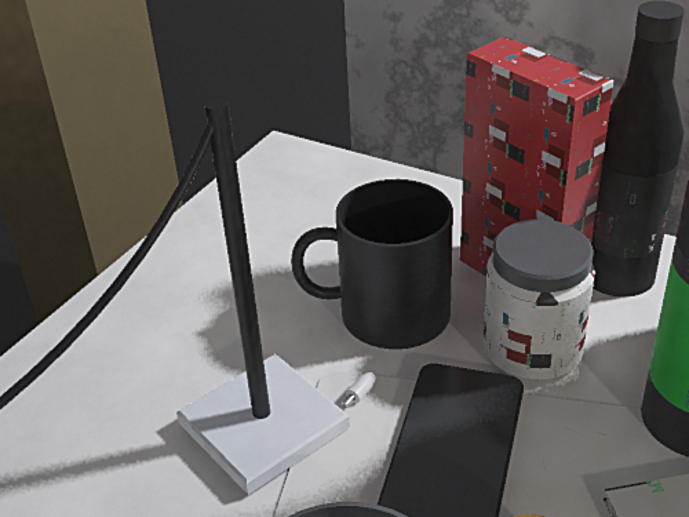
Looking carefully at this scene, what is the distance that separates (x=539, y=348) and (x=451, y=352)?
7.9 cm

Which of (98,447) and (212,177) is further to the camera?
(212,177)

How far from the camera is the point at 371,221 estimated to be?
0.76 m

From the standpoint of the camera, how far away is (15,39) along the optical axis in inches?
56.87

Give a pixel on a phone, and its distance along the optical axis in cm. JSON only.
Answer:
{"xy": [455, 454], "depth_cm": 64.1}

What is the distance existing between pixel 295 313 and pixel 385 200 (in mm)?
118

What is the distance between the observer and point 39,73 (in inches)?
57.55

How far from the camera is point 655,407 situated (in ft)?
2.11

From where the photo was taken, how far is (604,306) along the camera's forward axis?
0.77 m

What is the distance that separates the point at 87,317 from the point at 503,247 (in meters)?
0.29

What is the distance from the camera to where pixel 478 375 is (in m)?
0.70

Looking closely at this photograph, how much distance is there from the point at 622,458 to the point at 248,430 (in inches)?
9.93

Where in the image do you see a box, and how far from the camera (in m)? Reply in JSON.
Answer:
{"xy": [528, 144], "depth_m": 0.694}

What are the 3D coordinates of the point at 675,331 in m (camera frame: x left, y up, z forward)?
(-0.206, -0.045, 0.597)

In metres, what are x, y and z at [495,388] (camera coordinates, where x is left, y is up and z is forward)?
(-0.108, -0.093, 0.687)

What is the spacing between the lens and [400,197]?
75.4 cm

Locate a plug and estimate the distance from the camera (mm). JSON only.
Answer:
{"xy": [358, 389], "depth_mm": 688}

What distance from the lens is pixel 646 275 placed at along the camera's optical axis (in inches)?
30.14
